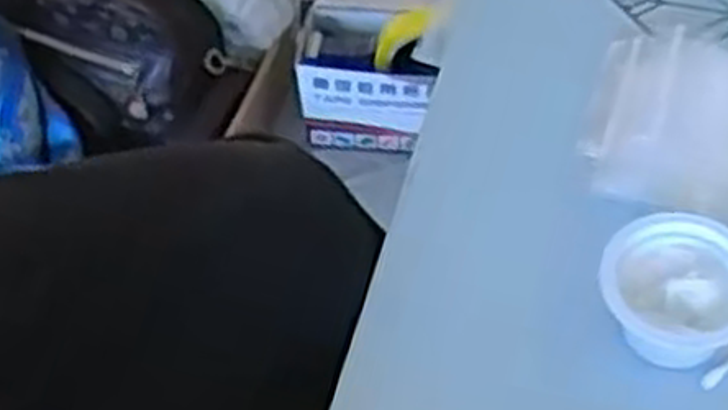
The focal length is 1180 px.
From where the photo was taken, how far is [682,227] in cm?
39.2

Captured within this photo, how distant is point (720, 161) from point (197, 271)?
200mm

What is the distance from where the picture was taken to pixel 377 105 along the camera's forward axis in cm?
103.0

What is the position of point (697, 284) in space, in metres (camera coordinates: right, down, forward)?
(0.110, 0.026, 0.379)

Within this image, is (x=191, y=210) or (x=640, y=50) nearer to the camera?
(x=191, y=210)

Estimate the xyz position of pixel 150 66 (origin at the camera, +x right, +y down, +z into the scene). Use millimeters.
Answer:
(-173, -113, 1007)

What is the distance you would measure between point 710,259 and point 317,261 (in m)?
0.145

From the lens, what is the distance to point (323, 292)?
0.447 meters

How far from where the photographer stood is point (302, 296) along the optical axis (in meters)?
0.447

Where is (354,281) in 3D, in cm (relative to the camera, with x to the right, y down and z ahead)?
(-0.3, 2.9, 44.6)

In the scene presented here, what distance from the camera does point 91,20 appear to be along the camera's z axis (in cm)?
100.2

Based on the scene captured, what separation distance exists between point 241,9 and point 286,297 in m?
0.633

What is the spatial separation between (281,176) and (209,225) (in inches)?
1.23

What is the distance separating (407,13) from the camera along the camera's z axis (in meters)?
1.046

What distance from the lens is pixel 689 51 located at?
46.9 cm

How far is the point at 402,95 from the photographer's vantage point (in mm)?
1021

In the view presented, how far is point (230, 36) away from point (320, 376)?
24.90 inches

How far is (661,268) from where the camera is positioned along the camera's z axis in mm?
387

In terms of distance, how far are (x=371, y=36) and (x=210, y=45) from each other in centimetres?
13.6
